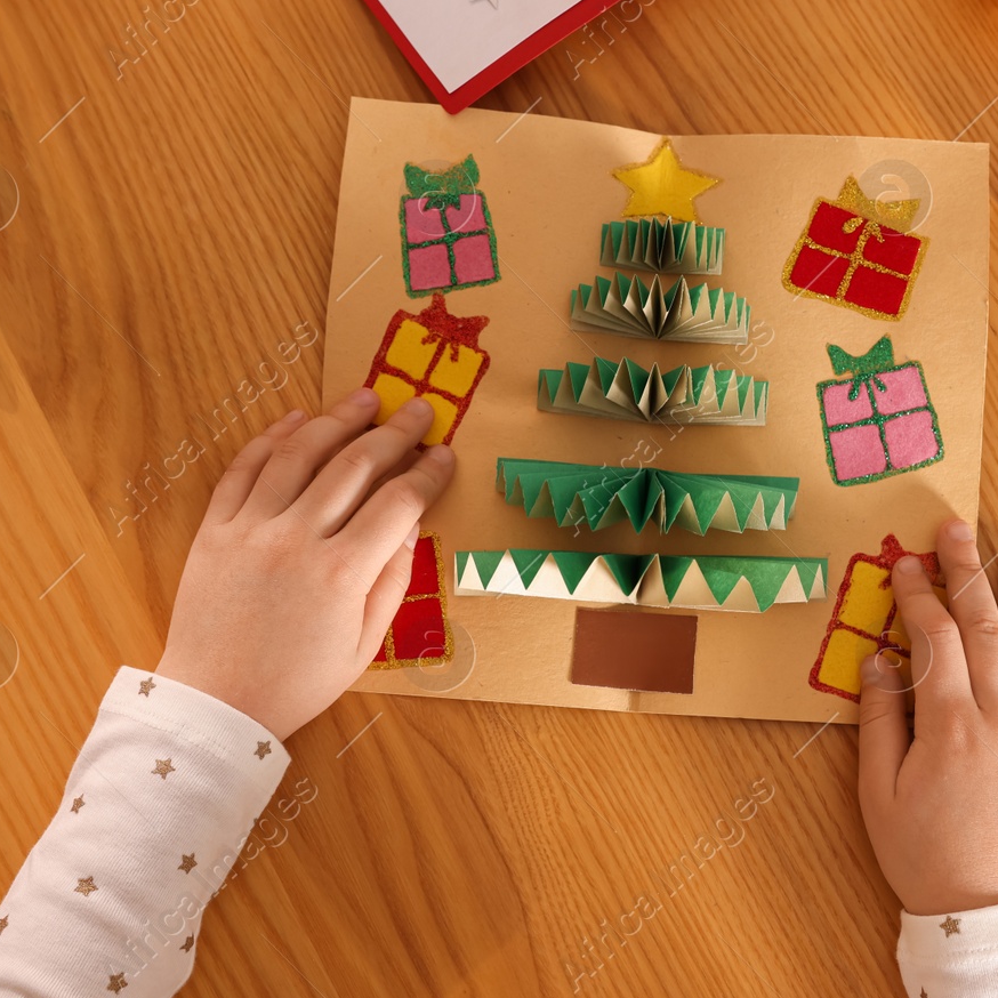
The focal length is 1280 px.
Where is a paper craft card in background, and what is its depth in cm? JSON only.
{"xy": [780, 347], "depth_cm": 42.1}
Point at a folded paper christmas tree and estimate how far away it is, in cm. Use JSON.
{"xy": [644, 576], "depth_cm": 40.2}
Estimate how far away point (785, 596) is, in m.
0.403
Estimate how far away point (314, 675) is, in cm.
39.3
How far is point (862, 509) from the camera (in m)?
0.413
